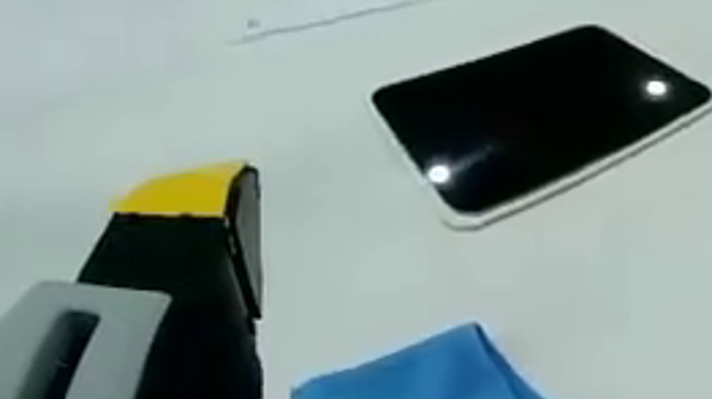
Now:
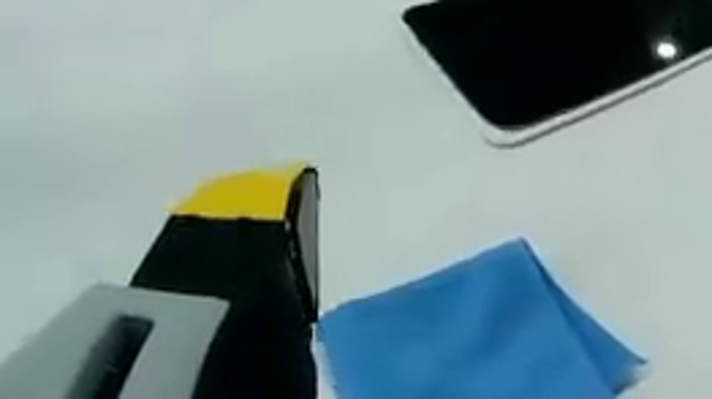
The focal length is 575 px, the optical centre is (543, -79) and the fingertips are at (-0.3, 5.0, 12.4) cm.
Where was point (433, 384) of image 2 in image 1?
out of view
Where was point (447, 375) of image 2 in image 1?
out of view
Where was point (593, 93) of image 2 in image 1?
[552, 175]
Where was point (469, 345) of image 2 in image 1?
out of view
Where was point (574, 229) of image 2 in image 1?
[526, 310]
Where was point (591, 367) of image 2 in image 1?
out of view
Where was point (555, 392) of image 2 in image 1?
out of view
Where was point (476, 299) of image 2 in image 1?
[432, 378]
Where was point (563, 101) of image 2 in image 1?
[523, 184]
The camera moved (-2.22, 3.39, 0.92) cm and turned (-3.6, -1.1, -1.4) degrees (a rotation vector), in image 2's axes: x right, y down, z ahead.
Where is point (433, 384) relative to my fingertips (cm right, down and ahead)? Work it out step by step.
In image 1: out of view, so can't triangulate
Depth by eye: about 15.3 cm
Right of the camera: about -3.9 cm
Down from the camera: about 16.5 cm
From the fingertips = (right, down, depth) - fingertips = (-3.9, 16.5, 15.3) - (-0.3, 5.0, 12.4) = (-3.6, 11.5, 2.9) cm
Would closing now pinch that exact spot? no
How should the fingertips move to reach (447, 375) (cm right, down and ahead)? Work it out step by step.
In image 1: out of view, so can't triangulate
Depth by eye: about 15.7 cm
Right of the camera: about -3.5 cm
Down from the camera: about 16.4 cm
From the fingertips = (right, down, depth) - fingertips = (-3.5, 16.4, 15.7) - (-0.3, 5.0, 12.4) = (-3.2, 11.4, 3.3) cm
Would closing now pinch that exact spot? no
